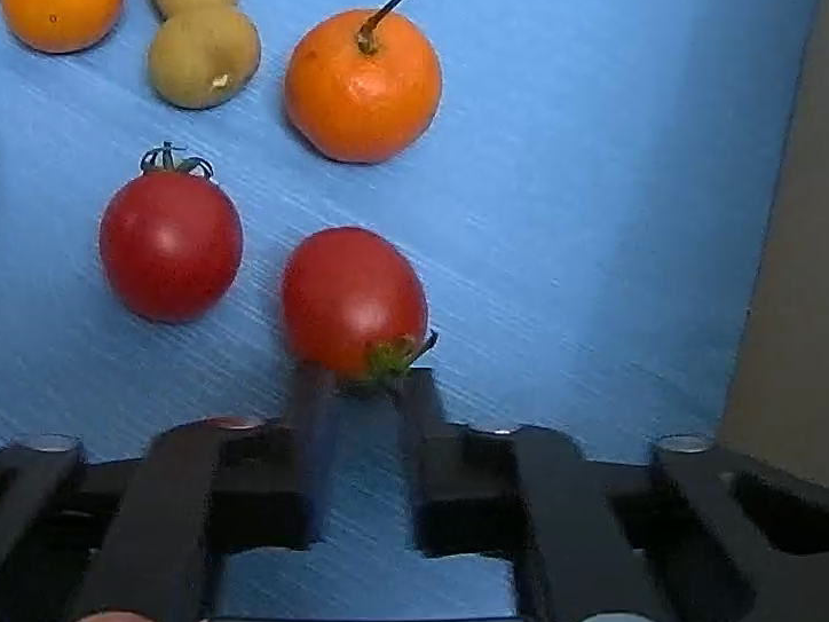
Ignore everything else; how wide is the red tomato at pixel [170, 236]? Give it in cm.

3.1

Range to the blue cloth at pixel [615, 18]? Give it in cm.

26.7

How far into the scene is the red tomato at pixel [170, 236], counting from the camera? Give it in cm.

17.2

